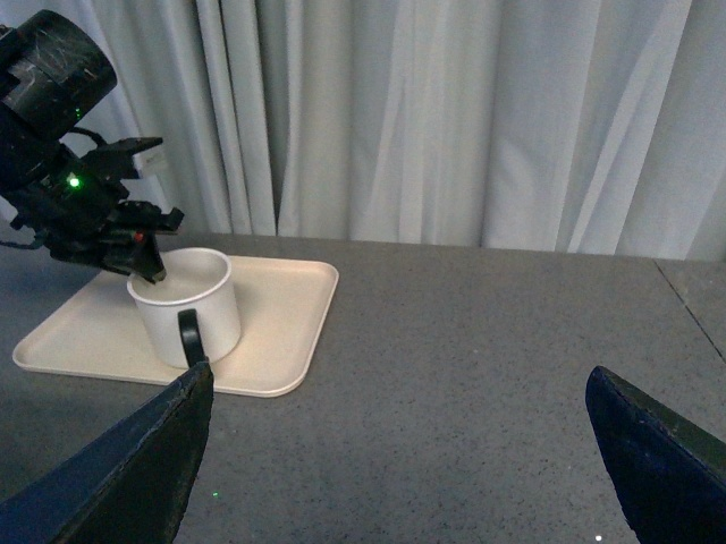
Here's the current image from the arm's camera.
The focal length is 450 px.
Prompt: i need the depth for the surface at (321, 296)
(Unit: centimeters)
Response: 55 centimeters

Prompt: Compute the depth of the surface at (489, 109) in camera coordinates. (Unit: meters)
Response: 0.55 meters

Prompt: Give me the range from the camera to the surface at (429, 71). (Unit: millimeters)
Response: 516 millimeters

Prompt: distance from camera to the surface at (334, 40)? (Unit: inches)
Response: 21 inches

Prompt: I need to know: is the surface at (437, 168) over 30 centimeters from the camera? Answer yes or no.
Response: yes

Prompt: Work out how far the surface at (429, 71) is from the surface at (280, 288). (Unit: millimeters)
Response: 310 millimeters

